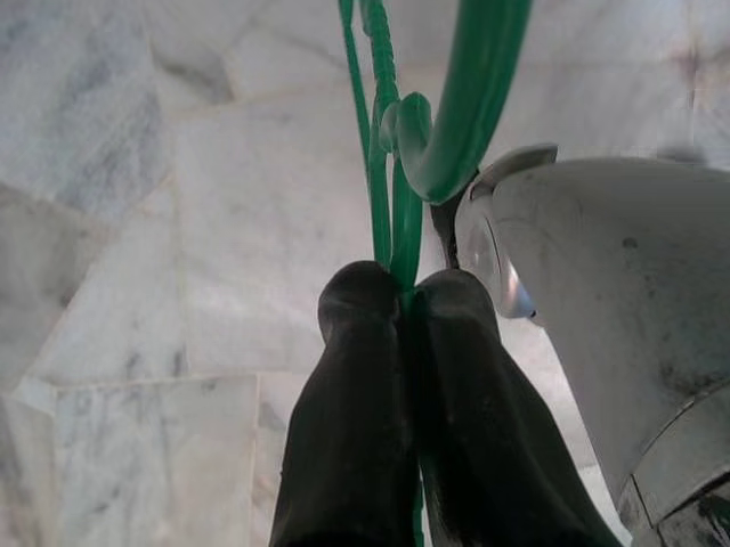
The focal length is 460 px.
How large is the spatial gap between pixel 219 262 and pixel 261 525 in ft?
1.424

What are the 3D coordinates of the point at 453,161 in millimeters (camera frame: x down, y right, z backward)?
(-19, 14, -75)

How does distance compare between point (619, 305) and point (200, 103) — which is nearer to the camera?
point (619, 305)

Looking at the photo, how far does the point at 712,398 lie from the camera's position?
10.6cm

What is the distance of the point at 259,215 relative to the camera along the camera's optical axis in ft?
2.095

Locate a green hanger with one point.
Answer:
(463, 108)

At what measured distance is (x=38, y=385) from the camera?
28.16 inches

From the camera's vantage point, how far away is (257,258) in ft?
2.135

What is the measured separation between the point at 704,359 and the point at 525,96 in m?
0.546

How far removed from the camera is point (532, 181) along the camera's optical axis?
0.215 meters

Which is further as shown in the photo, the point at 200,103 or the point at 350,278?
the point at 200,103

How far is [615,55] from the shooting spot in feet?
1.851

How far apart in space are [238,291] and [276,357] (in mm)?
111

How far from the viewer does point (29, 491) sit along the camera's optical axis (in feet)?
2.497

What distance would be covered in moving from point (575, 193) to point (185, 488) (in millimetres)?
770

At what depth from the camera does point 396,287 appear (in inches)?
3.60

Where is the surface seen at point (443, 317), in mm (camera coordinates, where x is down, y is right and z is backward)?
(7, 13, -80)
